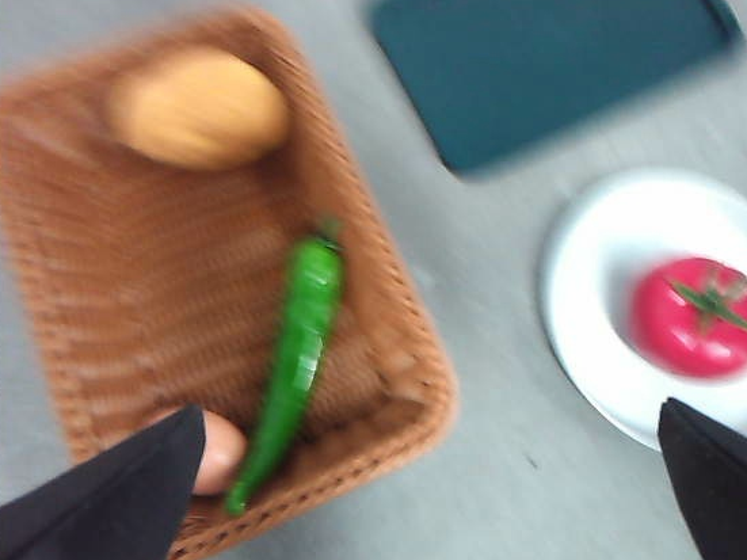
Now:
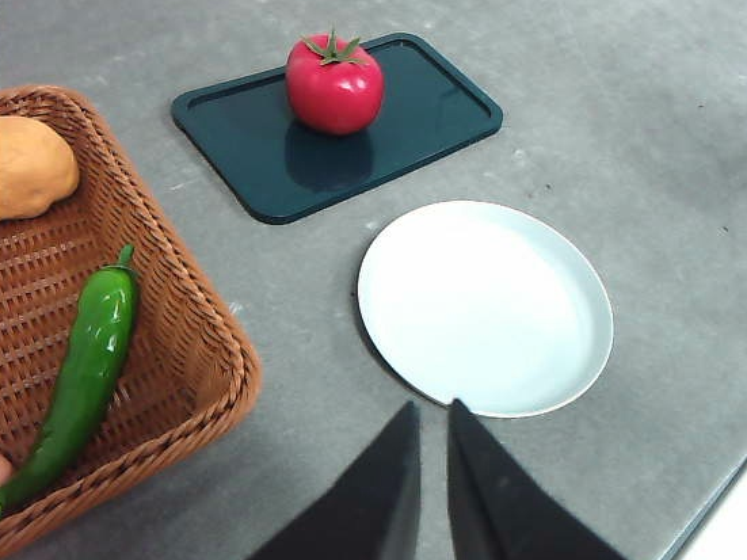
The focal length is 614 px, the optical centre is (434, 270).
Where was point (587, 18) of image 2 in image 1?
out of view
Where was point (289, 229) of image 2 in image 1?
[482, 190]
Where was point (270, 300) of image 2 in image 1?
[458, 273]
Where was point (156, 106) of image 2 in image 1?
[353, 10]
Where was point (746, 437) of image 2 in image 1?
out of view
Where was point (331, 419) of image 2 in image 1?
[507, 413]
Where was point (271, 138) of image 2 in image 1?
[472, 65]
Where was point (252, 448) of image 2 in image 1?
hidden
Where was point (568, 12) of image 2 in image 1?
out of view
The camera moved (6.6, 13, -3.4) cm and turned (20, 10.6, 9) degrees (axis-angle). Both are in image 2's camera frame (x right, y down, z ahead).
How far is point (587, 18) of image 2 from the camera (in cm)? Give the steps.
In image 1: out of view, so can't triangulate
Estimated depth: about 76.6 cm
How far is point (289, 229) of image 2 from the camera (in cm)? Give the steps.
In image 1: (482, 190)
Lens distortion: small
With the camera's turn undone = (482, 190) rotated by (-20, -10.6, -9) degrees = (371, 409)
Parallax in y = 409 - 229 = 180 px
Pixels from centre = 409 - 270 = 139 px
Depth = (focal length * move down - pixels from centre * move ahead) / parallax = (614 * 13 - 139 * (-3.4)) / 180 = (7982 - (-472.6)) / 180 = 8454.6 / 180 = 47.0 cm
